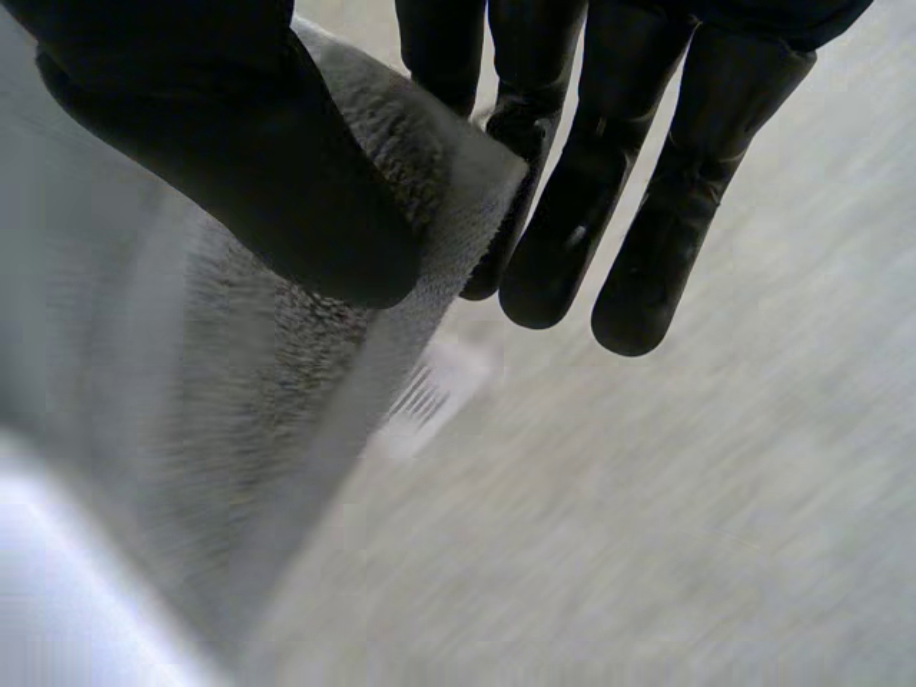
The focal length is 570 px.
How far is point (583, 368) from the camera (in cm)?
60.0
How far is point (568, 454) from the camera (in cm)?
58.4
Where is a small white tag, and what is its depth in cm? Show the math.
Location: (452, 371)
Endpoints: (380, 446), (473, 347)
Span in the image = √((473 − 380)² + (446 − 347)²) = 136 px
Actual span ≈ 14.8 cm
Depth = focal length × actual span / span in the image = 570 × 14.8 / 136 = 62.0 cm
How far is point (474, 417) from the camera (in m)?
0.61
